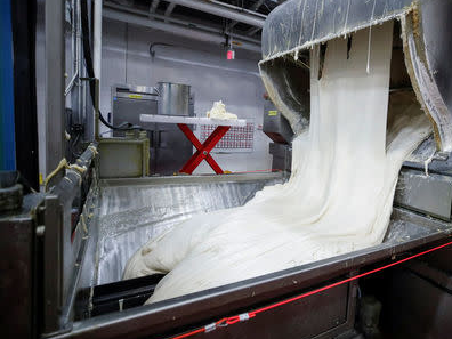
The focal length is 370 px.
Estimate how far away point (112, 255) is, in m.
2.445
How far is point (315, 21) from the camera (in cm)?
218.5
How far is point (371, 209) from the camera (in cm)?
217.8
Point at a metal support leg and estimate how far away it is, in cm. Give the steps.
Position in the image: (202, 148)
Opposite edges: (192, 172), (219, 126)
Size in the image = √((219 − 192)² + (172 − 126)²) = 53 px
Actual size ≈ 66.4 cm
Distance = focal length × actual size / size in the image = 370 × 66.4 / 53 = 463.5 cm
